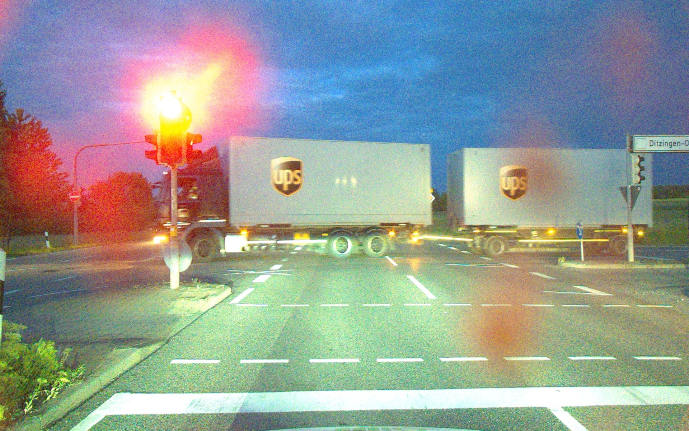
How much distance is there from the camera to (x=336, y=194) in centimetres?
2031

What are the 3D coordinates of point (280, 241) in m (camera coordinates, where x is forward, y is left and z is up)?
(19.69, 2.37, -0.95)

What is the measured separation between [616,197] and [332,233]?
11.0 metres

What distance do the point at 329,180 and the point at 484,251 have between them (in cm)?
755

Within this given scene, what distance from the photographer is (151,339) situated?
686cm

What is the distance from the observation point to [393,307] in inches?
381

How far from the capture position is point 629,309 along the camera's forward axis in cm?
967

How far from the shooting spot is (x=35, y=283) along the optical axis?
13.9 meters

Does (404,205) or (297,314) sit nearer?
(297,314)

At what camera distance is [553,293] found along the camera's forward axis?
38.0ft

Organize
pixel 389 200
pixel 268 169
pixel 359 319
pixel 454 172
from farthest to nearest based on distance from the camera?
pixel 454 172
pixel 389 200
pixel 268 169
pixel 359 319

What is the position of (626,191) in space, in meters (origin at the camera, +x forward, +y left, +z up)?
(18.11, -8.64, 0.62)

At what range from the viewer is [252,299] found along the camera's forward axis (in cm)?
1036

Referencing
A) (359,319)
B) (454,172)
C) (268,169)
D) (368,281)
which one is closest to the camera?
(359,319)

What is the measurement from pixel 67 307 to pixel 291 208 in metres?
11.0

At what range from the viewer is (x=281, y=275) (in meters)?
14.5

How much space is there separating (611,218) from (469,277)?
34.6 feet

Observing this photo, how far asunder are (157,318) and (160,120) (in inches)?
155

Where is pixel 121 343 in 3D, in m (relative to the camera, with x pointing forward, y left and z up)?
(6.35, 2.50, -1.37)

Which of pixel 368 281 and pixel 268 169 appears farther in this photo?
pixel 268 169

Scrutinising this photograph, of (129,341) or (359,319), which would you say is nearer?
(129,341)

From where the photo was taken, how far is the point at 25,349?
4.37 m

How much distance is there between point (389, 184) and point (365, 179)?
93 cm
